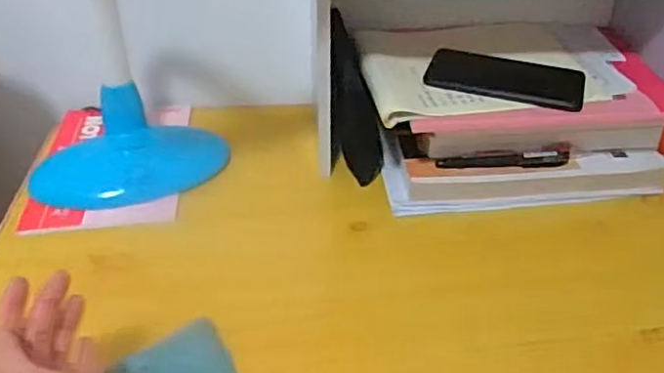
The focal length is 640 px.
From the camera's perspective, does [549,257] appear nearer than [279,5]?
Yes

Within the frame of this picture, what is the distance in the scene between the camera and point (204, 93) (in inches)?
31.57

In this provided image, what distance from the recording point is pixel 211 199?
2.193 ft

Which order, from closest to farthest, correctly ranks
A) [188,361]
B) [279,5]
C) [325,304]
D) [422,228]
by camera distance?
[188,361], [325,304], [422,228], [279,5]

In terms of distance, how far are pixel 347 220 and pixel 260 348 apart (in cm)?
16.4

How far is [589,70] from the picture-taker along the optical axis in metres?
0.656

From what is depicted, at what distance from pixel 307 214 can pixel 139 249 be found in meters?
0.157

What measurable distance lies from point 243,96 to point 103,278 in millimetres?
313

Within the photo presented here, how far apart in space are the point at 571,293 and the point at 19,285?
43.4 centimetres

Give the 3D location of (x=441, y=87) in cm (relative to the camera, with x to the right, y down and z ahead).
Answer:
(11.3, -10.2, 64.1)

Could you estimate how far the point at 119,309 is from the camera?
0.549 meters

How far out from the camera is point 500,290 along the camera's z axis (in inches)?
22.57

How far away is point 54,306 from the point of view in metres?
0.423

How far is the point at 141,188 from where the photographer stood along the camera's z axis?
2.211ft

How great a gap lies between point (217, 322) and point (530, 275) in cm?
28.0

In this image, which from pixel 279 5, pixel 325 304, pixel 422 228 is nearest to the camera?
pixel 325 304

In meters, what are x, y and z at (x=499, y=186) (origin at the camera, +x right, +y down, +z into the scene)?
(0.178, 0.000, 0.667)

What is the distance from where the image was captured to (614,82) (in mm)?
637

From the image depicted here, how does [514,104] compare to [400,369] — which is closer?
[400,369]

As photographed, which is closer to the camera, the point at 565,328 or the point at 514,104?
the point at 565,328

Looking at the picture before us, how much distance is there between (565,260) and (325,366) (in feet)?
0.821

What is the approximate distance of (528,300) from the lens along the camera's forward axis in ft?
1.862

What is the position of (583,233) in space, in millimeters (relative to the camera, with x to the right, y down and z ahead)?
(256, 48, 634)
